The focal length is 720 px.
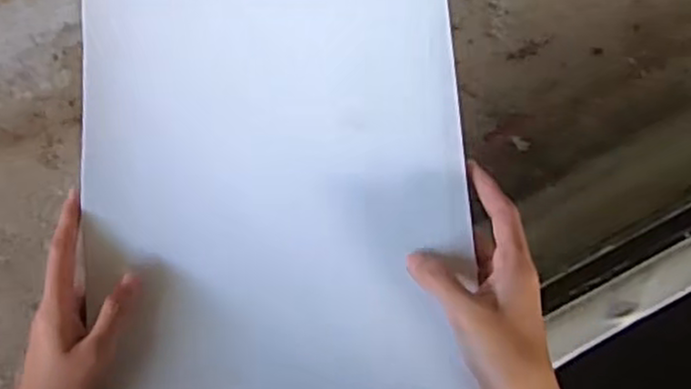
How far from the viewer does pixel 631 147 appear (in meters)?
0.607

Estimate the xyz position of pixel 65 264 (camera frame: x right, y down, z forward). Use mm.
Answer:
(-160, 40, 401)

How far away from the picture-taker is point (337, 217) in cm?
44.1

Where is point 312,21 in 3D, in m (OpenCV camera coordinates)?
(-0.022, -0.110, 0.463)

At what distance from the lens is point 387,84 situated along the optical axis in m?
0.456

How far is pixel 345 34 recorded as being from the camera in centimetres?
46.2

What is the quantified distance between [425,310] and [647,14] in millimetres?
384

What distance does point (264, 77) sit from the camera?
1.495 ft

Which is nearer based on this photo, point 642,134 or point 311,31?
point 311,31

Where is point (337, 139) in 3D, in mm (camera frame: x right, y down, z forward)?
(-5, -34, 450)

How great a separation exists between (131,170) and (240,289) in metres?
0.098

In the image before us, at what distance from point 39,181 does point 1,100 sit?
0.309ft

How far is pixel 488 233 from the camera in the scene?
0.435 meters

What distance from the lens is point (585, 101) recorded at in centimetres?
62.7

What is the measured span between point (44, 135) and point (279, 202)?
10.55 inches

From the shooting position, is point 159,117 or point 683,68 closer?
point 159,117

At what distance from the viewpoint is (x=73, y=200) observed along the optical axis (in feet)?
1.395

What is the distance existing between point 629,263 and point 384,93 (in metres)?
0.222

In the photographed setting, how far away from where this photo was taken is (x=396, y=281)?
429 millimetres

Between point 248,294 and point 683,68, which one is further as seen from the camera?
point 683,68
